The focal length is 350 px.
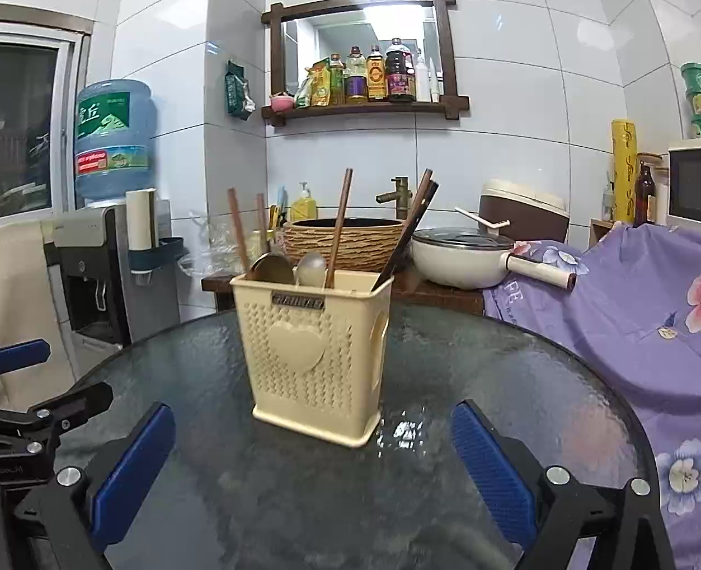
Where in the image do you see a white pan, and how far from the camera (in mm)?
[457, 265], 798 mm

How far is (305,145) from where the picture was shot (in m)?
1.259

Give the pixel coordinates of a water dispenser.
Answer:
[109,279]

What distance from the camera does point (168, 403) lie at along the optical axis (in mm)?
362

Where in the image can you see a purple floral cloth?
(648, 322)

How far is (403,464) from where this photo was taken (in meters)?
0.286

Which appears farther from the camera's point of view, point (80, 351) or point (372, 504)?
point (80, 351)

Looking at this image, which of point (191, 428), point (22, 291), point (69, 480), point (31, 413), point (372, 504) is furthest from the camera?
point (22, 291)

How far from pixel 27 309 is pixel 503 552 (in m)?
1.278

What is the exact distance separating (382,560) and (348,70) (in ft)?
4.317

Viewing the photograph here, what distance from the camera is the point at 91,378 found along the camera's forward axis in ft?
1.282

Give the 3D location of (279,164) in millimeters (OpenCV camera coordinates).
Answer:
(-274, -486, 1303)

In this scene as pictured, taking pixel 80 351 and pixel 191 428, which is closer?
pixel 191 428

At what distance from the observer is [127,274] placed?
0.843 m

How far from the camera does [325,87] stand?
109.2 cm

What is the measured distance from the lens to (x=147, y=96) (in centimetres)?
85.1

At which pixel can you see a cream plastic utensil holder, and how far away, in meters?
[311,356], 0.298 meters

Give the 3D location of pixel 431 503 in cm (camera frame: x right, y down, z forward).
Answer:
(7.1, 17.7, 23.7)

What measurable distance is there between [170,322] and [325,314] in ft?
3.211

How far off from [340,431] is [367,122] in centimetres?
114.7

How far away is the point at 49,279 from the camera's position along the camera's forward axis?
0.827 metres
